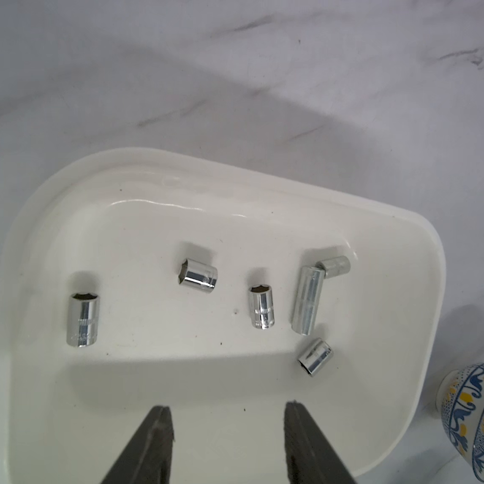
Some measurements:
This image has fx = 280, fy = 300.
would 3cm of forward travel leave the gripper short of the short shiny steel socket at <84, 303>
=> Yes.
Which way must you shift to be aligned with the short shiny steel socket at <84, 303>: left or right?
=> Left.
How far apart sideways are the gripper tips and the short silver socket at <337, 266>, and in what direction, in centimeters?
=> Right: 9.3cm.
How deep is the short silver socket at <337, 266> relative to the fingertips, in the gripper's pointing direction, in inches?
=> 5.0in.
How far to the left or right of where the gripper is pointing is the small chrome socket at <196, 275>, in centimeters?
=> Left: 1.2cm.
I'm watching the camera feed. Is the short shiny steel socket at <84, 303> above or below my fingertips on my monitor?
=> Above.
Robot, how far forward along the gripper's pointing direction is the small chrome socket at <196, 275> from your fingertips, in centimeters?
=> 9.3cm.
